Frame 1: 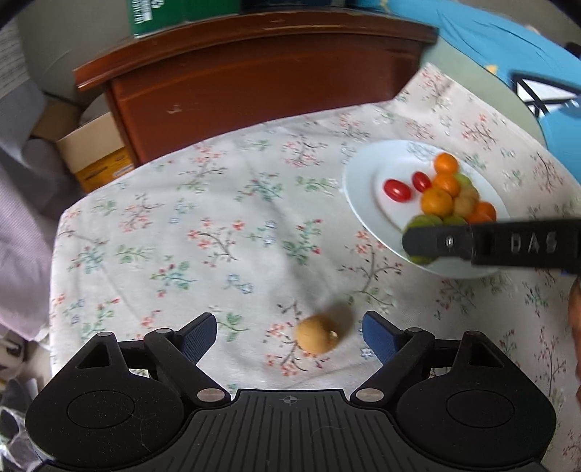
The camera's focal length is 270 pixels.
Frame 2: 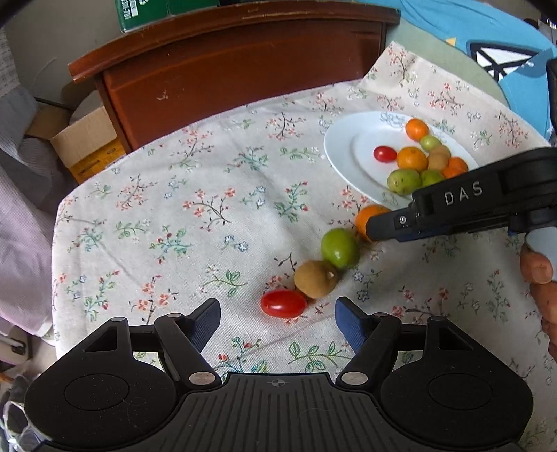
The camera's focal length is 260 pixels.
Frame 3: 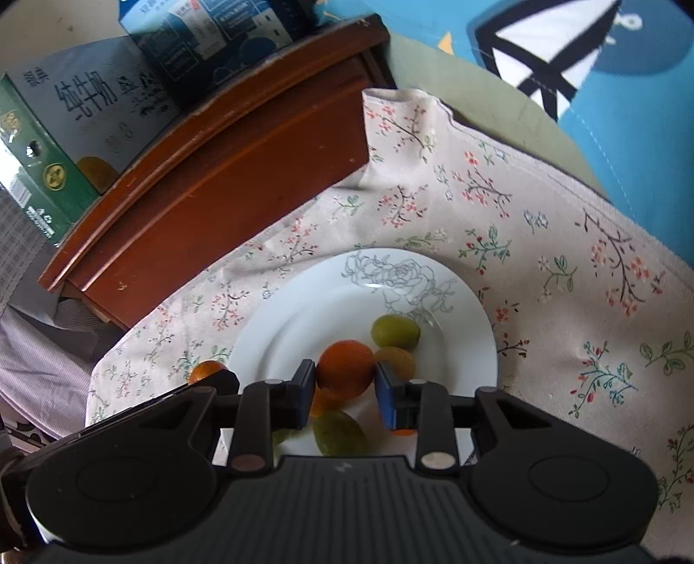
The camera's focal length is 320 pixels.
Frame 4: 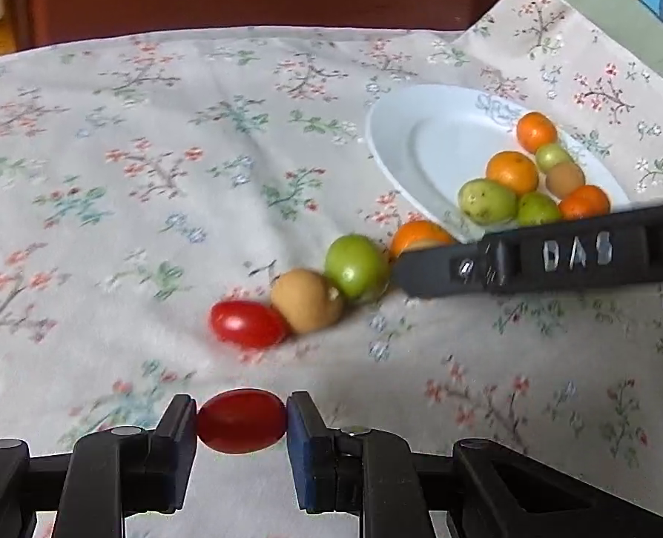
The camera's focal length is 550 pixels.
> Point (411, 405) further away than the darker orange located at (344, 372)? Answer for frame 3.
no
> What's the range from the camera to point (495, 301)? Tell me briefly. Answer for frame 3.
Close to 20.2 cm.
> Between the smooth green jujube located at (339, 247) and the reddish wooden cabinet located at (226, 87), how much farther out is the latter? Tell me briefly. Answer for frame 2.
It's 11.8 cm farther away.
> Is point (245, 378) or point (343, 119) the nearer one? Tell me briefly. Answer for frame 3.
point (245, 378)
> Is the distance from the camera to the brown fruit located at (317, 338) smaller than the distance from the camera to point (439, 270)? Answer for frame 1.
yes
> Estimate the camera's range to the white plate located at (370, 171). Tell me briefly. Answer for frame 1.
Somewhere near 28.4 cm.
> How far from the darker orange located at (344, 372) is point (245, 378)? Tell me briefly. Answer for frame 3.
Estimated: 14.1 cm.
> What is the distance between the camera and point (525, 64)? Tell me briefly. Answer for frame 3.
The camera is 10.3 cm from point (525, 64).
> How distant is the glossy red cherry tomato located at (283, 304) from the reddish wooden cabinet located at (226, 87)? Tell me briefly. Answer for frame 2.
Just about 29.1 cm.
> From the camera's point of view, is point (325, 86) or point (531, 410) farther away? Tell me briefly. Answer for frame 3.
Point (325, 86) is the more distant one.
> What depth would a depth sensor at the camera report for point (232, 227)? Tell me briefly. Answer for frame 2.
Its depth is about 22.9 cm.
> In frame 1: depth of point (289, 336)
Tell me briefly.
It's roughly 19.1 cm from the lens.
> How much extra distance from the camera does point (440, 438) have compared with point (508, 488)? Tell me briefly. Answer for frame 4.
Looks like 13.0 cm.
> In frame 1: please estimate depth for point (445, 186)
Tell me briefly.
It's 24.6 cm away.
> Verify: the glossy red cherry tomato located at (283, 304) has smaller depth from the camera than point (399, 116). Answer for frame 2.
yes
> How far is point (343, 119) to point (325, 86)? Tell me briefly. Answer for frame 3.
That's roughly 4.0 cm.
